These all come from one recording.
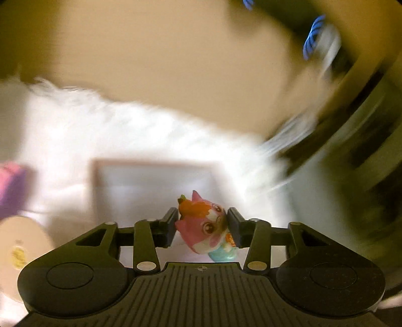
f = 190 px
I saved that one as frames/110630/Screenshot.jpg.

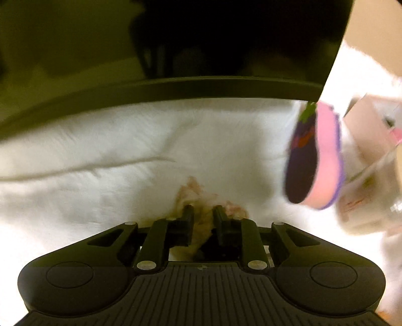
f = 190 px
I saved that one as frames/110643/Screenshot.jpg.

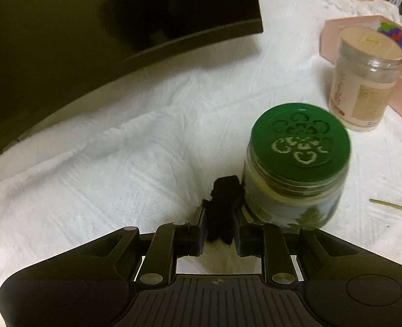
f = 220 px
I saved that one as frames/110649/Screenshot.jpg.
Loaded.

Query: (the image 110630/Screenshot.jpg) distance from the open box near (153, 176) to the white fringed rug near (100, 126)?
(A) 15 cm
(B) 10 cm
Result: B
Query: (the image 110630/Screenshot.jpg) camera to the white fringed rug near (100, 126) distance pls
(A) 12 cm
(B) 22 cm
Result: B
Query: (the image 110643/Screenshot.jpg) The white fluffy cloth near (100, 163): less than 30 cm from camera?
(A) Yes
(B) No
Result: A
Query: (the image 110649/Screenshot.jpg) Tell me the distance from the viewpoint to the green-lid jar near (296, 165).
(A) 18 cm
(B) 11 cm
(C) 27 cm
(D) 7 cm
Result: B
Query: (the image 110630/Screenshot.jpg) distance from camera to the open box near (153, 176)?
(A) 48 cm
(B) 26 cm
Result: B
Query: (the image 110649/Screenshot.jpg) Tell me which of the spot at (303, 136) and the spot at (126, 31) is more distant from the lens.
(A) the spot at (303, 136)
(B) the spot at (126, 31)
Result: B
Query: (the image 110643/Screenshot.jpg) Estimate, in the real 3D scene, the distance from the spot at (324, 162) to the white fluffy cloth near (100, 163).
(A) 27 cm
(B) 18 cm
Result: B
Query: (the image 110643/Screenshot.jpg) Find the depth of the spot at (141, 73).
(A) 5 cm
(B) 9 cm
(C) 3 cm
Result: B
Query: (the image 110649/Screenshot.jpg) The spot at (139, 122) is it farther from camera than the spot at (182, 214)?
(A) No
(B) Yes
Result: B
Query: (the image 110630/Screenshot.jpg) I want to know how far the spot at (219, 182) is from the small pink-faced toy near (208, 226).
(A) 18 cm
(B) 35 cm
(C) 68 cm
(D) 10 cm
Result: A
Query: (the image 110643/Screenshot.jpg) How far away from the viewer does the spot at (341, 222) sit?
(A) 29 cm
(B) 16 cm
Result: B
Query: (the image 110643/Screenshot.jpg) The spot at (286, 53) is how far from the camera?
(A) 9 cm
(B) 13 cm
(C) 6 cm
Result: A
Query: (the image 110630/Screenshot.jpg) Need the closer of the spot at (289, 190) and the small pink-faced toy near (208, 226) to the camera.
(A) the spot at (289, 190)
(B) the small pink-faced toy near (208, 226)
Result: B
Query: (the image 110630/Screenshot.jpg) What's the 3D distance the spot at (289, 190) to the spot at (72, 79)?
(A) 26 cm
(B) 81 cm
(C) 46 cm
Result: C
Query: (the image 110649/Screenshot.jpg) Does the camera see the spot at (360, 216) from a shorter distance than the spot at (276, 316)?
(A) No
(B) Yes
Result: A
